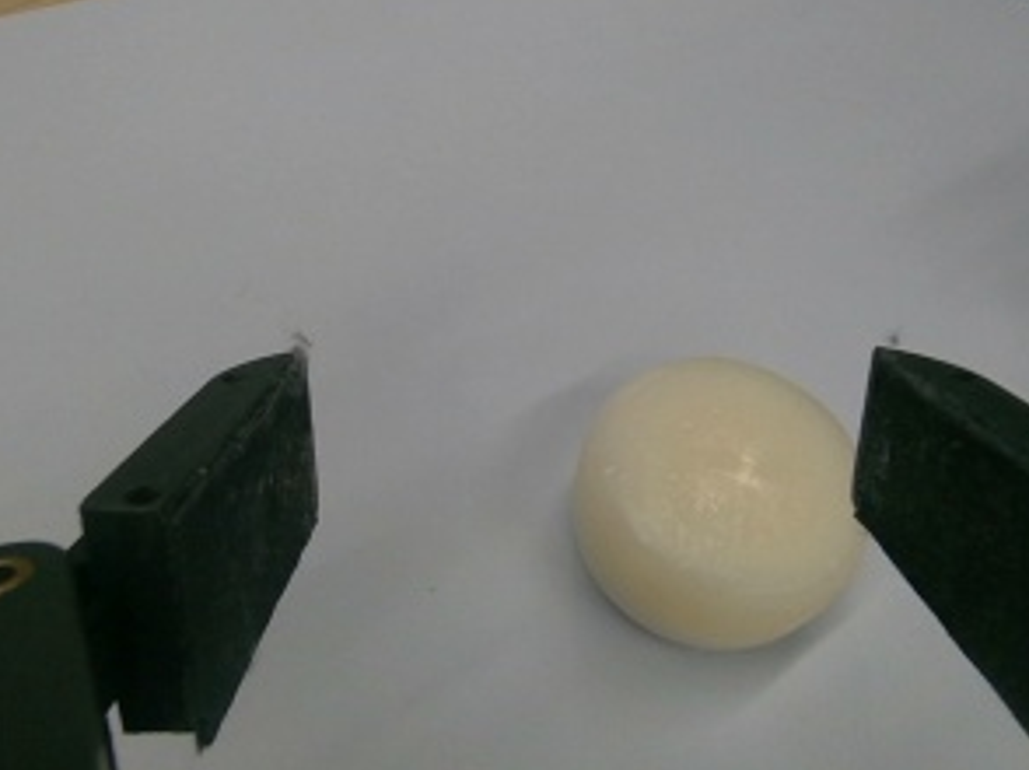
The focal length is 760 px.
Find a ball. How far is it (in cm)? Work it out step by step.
Pixel: (719, 502)
Edges: (717, 358), (717, 649)
Apparent size = 649 - 358 = 291 px
Real size: about 6.5 cm
Distance from the camera = focal length * real size / apparent size = 760 * 6.5 / 291 = 17.0 cm
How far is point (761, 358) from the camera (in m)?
0.228
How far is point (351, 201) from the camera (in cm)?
26.0
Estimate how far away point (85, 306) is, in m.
0.226
